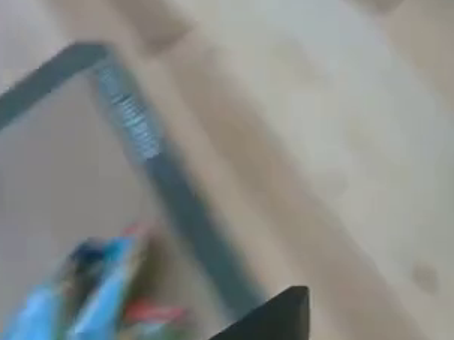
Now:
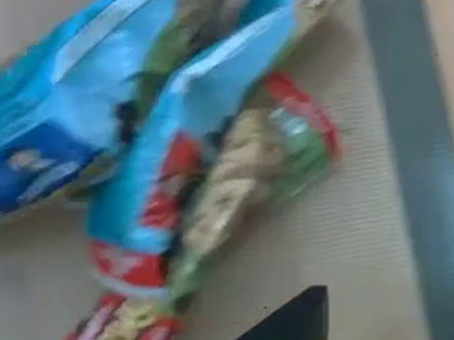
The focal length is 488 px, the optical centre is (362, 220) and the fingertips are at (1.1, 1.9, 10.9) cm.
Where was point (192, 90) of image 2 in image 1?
[82, 338]
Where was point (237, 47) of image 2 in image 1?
[98, 303]
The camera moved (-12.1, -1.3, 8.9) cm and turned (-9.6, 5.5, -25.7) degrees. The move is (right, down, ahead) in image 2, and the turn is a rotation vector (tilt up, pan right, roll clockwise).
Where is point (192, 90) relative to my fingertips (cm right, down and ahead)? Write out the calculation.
In image 1: (82, 338)
Lens distortion: small
Corrected for the turn = (82, 338) rotated by (9.6, -5.5, 25.7) degrees = (12, 111)
Shift in x = 12 − 192 = -180 px
Pixels from centre = 12 − 362 = -350 px
Depth = (focal length × move right − pixels from centre × move ahead) / shift = (488 × (-12.1) − (-350) × 8.9) / (-180) = (-5904.8 − (-3115)) / (-180) = -2789.8 / (-180) = 15.5 cm
Right of the camera = (x − centre x) × depth / focal length = (192 − 362) × 15.5 / 488 = -5.4 cm
Down from the camera = (y − centre y) × depth / focal length = (90 − 220) × 15.5 / 488 = -4.1 cm
Offset = (right, down, depth) − fingertips = (-5.4, -4.1, 15.5) − (1.1, 1.9, 10.9) = (-6.5, -6.0, 4.6) cm
Between the fingers? no
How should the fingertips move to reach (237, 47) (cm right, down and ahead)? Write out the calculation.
In image 1: (98, 303)
Lens distortion: small
Corrected for the turn = (98, 303) rotated by (9.6, -5.5, 25.7) degrees = (41, 84)
Shift in x = 41 − 237 = -196 px
Pixels from centre = 41 − 362 = -321 px
Depth = (focal length × move right − pixels from centre × move ahead) / shift = (488 × (-12.1) − (-321) × 8.9) / (-196) = (-5904.8 − (-2856.9)) / (-196) = -3047.9 / (-196) = 15.6 cm
Right of the camera = (x − centre x) × depth / focal length = (237 − 362) × 15.6 / 488 = -4.0 cm
Down from the camera = (y − centre y) × depth / focal length = (47 − 220) × 15.6 / 488 = -5.5 cm
Offset = (right, down, depth) − fingertips = (-4.0, -5.5, 15.6) − (1.1, 1.9, 10.9) = (-5.1, -7.4, 4.7) cm
Between the fingers? no
